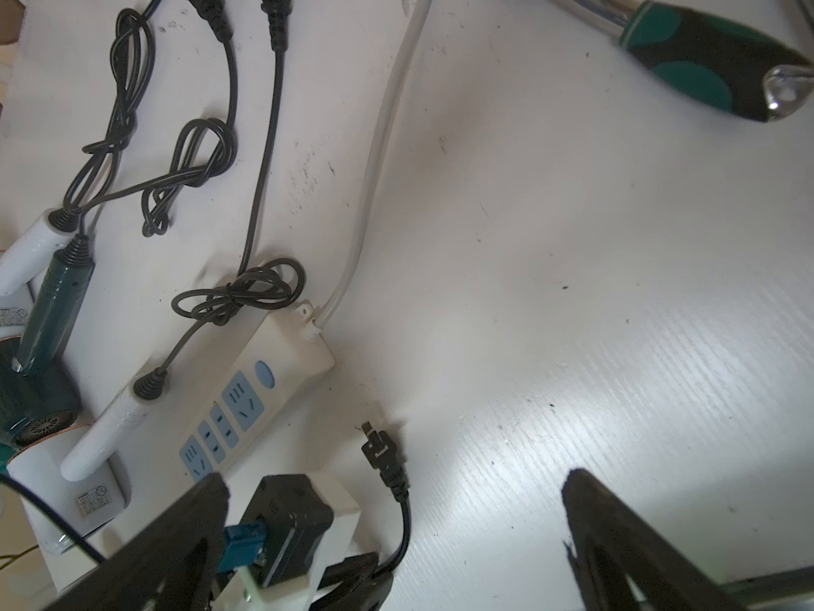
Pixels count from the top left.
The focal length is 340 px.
Pulling the white power strip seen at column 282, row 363 to centre it in the picture: is the trailing edge its right or left side? -> left
Were the white power strip exchanged with an item placed at the very middle of the picture, in which direction, left or right, would the item be carried? -> left
